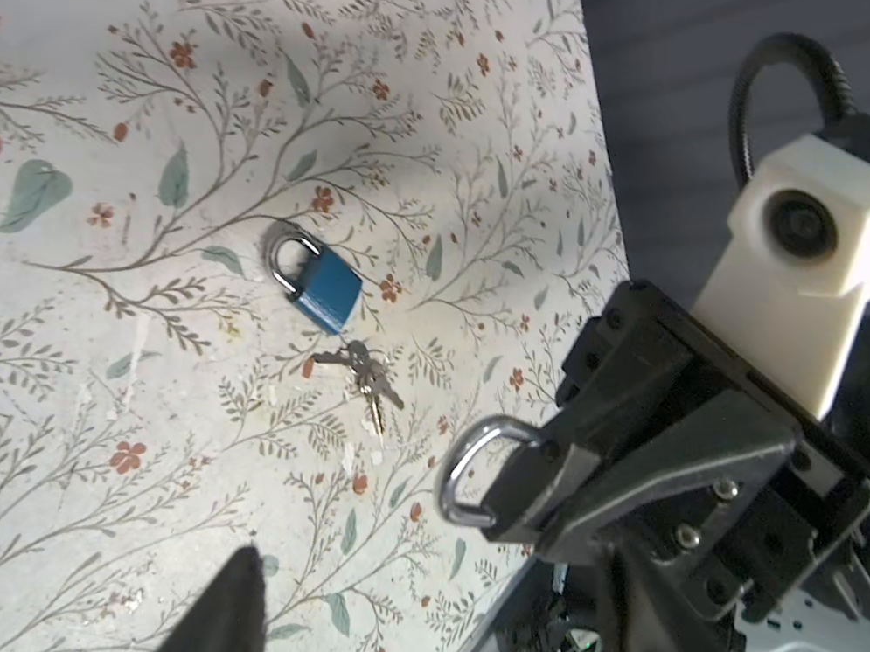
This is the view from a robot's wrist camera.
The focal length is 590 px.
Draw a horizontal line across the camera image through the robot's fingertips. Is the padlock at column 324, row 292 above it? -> Yes.
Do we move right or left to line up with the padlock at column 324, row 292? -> That's left.
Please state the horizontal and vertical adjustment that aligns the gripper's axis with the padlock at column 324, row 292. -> You'd move 2.3 in to the left and 3.5 in down.
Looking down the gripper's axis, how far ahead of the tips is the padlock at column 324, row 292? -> The padlock at column 324, row 292 is 9.0 in ahead.
